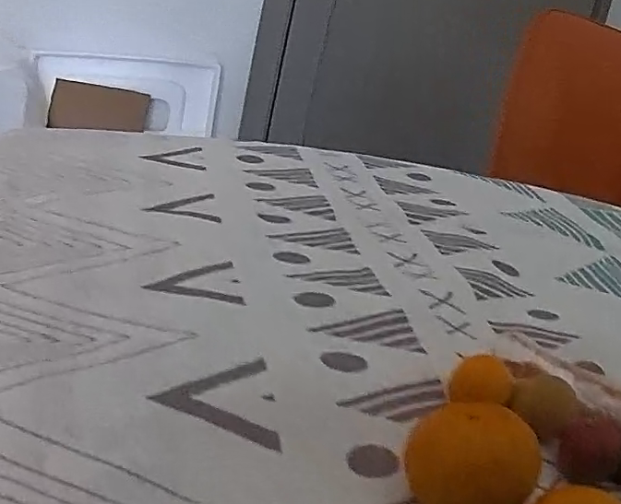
distance between the cloth near 9,352 and the spot at pixel 551,308: 10.6 inches
distance between the spot at pixel 336,385 and the spot at pixel 358,266: 4.3 inches
distance between the spot at pixel 286,56 and the spot at pixel 235,332: 57.6 inches
distance between the spot at pixel 39,53 and the spot at pixel 213,22: 16.9 inches
the spot at pixel 336,385 distance from lens: 9.9 inches
the cloth near 9,352 camera range: 9.3 inches
depth of the spot at pixel 39,53: 60.8 inches
